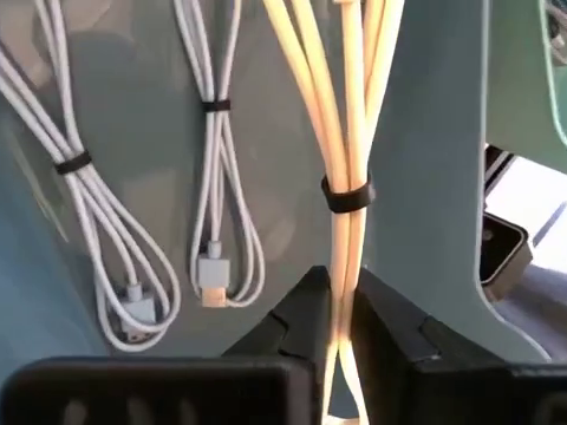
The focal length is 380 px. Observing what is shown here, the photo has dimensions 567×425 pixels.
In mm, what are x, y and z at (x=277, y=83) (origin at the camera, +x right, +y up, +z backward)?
(-3, 64, -189)

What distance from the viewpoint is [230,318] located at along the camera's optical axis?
0.222m

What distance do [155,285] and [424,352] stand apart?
6.28 inches

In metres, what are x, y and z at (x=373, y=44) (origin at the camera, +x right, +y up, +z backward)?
(0.019, 0.036, -0.081)

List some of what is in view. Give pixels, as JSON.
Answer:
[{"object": "beige USB-C cable", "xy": [356, 128]}]

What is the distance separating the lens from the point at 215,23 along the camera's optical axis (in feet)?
0.551

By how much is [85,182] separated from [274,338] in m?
0.129

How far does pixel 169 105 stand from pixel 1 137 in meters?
0.063

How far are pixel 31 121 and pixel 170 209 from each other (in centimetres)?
6.5

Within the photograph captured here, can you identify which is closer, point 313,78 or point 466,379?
point 466,379

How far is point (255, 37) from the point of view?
17.7 cm

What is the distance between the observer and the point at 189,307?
0.678 feet

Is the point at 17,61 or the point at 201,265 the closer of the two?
the point at 17,61

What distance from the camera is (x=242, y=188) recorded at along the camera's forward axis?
198 millimetres

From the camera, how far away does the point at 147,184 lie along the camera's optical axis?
177mm

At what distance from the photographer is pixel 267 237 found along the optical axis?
21.5 cm

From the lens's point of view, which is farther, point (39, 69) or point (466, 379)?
point (39, 69)

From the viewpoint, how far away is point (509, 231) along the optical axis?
0.246 m
